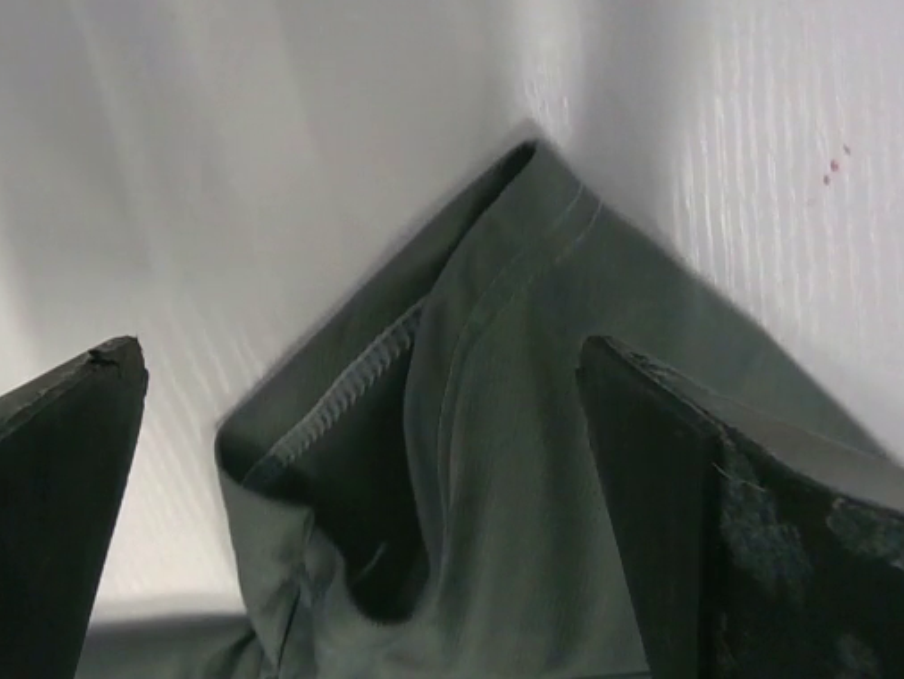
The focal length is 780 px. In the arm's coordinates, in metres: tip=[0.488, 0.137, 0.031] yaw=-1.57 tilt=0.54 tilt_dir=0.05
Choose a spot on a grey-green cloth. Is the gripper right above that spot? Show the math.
Grey-green cloth: at (427, 558)
Where the gripper would land: (365, 306)
Gap right in the picture ≈ 0.016 m
Gap up in the picture ≈ -0.068 m
Picture right, in the arm's axes = (cos(yaw), sin(yaw)) = (cos(-1.57), sin(-1.57)) = (0.001, -1.000)
Picture up, in the arm's axes = (-sin(yaw), cos(yaw)) = (1.000, 0.001)
Move = gap right * picture right + gap up * picture up = 0.016 * (0.001, -1.000) + (-0.068) * (1.000, 0.001) = (-0.068, -0.016) m
Target = tip + move = (0.488, 0.137) + (-0.068, -0.016) = (0.420, 0.121) m
Length of the move = sqrt((-0.068)^2 + (-0.016)^2) = 0.070 m
Lined up (within 0.02 m)? 0.070 >= 0.02, so no
